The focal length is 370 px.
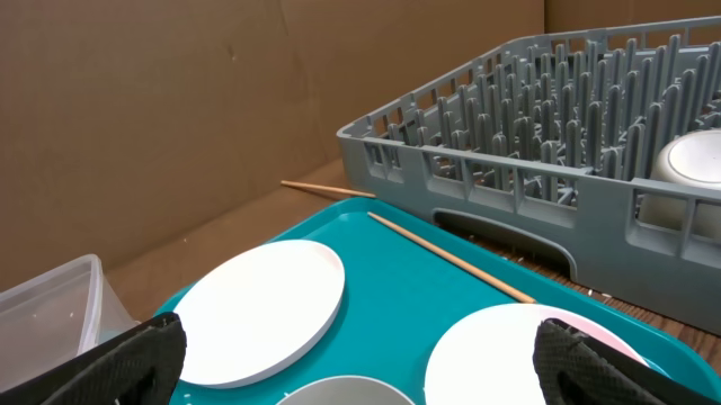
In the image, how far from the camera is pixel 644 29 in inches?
21.91

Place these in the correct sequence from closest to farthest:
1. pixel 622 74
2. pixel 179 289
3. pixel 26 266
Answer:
pixel 179 289, pixel 26 266, pixel 622 74

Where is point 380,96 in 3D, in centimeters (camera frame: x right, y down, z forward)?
(3.6, -20.9, 70.8)

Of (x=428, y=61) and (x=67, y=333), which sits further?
(x=428, y=61)

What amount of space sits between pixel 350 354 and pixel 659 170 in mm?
270

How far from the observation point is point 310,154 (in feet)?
2.180

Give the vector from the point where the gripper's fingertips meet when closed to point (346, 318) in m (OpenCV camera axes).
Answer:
(-0.013, 0.073, 0.244)

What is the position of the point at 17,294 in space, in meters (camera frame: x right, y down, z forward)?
(-0.316, 0.083, 0.333)

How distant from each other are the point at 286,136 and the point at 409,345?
440 mm

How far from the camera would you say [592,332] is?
0.716ft

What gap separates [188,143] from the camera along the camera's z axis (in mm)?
552

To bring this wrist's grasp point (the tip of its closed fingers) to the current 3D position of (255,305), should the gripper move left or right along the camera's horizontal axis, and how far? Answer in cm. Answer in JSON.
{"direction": "left", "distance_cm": 10.9}

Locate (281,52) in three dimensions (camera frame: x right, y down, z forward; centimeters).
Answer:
(-12.9, -24.4, 58.5)

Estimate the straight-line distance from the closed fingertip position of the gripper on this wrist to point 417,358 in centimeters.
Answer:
21.5

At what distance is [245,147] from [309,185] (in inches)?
4.75

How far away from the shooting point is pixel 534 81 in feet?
2.150

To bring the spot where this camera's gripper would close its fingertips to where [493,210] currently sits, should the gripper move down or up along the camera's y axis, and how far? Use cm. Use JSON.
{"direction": "up", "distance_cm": 2.7}

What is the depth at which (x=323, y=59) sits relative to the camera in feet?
2.052

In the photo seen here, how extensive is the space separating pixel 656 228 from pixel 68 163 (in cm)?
64.4

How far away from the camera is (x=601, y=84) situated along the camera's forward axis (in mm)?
515

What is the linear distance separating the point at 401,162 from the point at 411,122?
0.187 meters

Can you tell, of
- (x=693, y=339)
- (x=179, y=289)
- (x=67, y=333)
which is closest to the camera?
(x=693, y=339)

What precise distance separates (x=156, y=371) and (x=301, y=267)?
32.5cm

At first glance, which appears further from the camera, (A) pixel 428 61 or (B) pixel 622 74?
(A) pixel 428 61

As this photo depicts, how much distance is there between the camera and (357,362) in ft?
0.970

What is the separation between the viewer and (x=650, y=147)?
0.371 m

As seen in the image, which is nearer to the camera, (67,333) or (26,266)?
(67,333)
